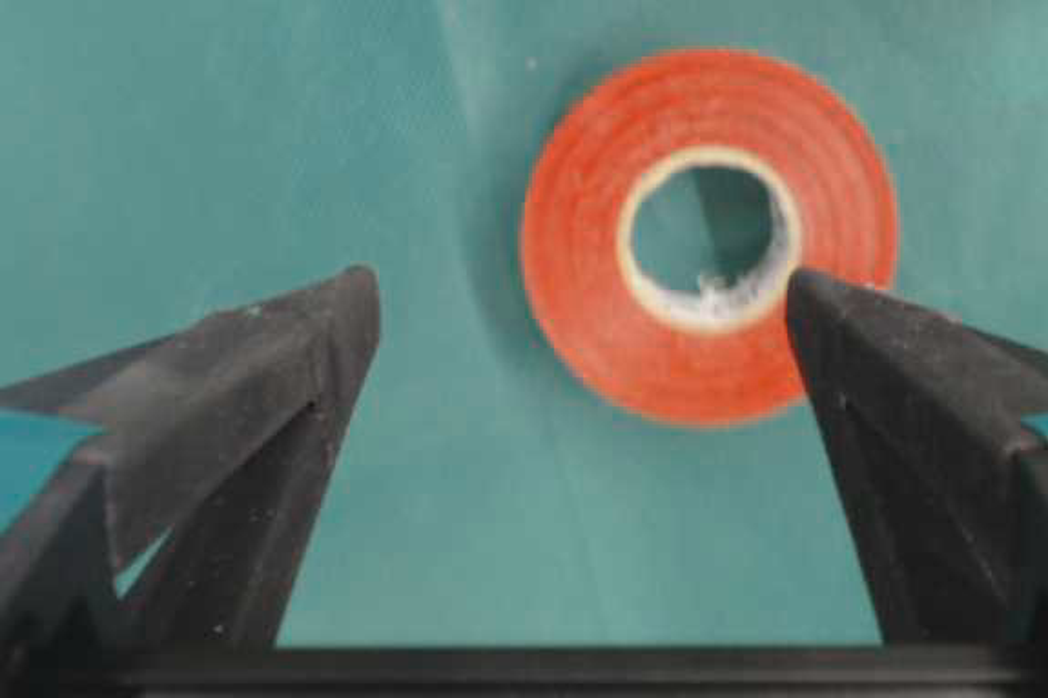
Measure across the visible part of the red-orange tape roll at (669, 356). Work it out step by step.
Actual span ≈ 7.3 cm
Opposite edges: (583, 379), (819, 84)
Span in pixels = √((819 − 583)² + (379 − 84)²) = 378 px
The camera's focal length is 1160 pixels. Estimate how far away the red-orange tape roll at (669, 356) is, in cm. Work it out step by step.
Depth = focal length × actual span ÷ span in pixels = 1160 × 7.3 ÷ 378 = 22.4 cm
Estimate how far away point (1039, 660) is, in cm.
9.0
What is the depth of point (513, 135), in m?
0.242
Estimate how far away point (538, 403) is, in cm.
25.2
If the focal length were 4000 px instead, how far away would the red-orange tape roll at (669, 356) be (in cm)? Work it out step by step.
Depth = focal length × actual span ÷ span in pixels = 4000 × 7.3 ÷ 378 = 77.2 cm
